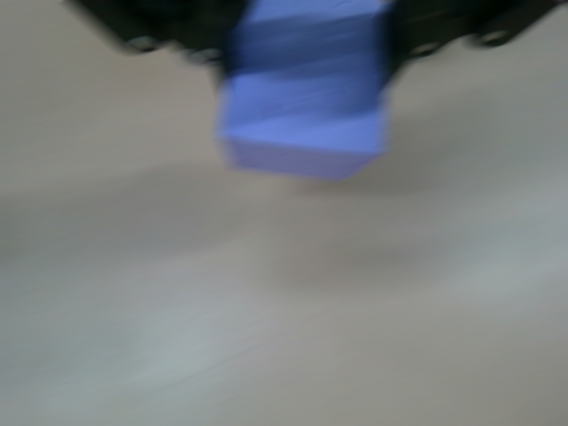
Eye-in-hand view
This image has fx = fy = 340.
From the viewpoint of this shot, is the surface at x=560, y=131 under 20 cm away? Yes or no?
No
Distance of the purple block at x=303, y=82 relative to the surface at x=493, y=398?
Approx. 26.0 cm
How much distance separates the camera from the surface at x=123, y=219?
Approx. 28.0 cm
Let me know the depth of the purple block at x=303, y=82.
Approx. 12.1 cm
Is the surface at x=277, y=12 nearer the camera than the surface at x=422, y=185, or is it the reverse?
The surface at x=277, y=12
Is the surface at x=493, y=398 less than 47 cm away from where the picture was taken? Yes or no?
Yes
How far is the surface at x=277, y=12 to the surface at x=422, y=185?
Approx. 20.6 cm
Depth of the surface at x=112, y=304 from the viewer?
Approx. 26.2 cm
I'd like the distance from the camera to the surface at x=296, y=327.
Approx. 25.7 cm
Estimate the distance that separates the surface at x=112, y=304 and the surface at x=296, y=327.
Approx. 14.3 cm
